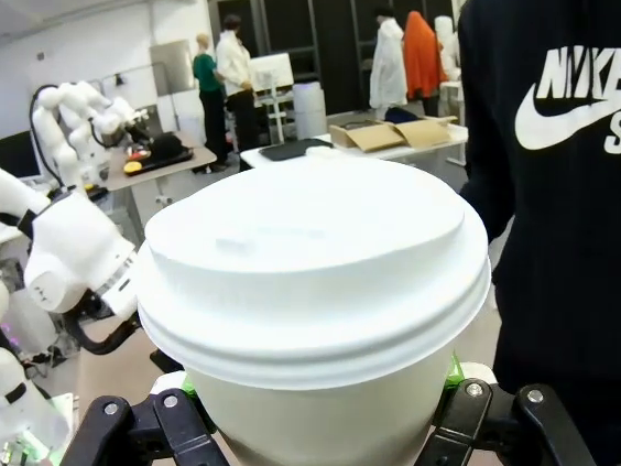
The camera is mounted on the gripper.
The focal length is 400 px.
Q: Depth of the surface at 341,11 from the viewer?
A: Maybe 6.254 m.
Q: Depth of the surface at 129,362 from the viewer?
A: Maybe 0.740 m.
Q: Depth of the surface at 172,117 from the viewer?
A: Maybe 5.808 m.
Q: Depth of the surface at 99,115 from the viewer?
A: Maybe 1.959 m.
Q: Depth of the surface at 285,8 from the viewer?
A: Maybe 5.887 m.
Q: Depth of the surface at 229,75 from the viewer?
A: Maybe 3.863 m.
